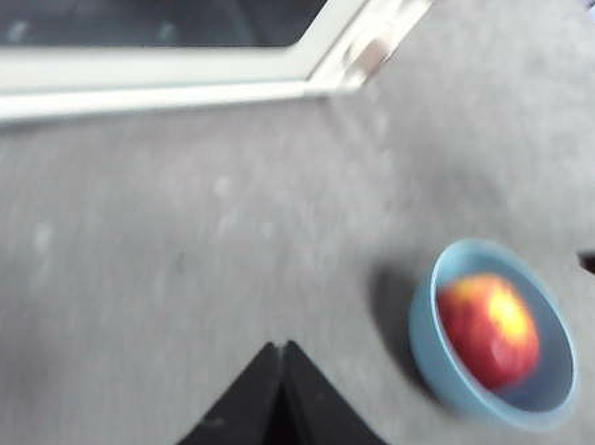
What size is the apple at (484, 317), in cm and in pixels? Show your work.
True span ≈ 7.2 cm
Opposite edges: (465, 278), (518, 383)
Span in pixels = √((518 − 465)² + (383 − 278)²) = 118 px
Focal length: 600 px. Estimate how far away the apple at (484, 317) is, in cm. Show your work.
Depth = focal length × true span / span in pixels = 600 × 7.2 / 118 = 36.6 cm
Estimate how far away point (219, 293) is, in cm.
37.9
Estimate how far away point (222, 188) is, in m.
0.42
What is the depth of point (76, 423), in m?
0.30
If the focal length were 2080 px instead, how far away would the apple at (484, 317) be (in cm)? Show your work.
Depth = focal length × true span / span in pixels = 2080 × 7.2 / 118 = 126.9 cm
